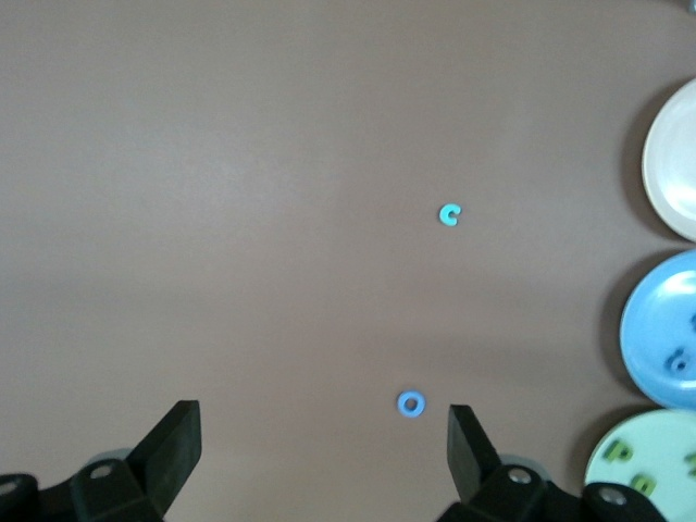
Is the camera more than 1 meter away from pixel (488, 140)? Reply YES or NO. NO
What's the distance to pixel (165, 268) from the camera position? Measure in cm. 52.8 centimeters
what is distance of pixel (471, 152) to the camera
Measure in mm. 504 millimeters
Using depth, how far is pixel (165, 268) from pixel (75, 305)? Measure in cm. 13.0 centimeters
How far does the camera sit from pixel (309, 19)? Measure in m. 0.493 meters
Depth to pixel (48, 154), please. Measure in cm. 51.7 centimeters
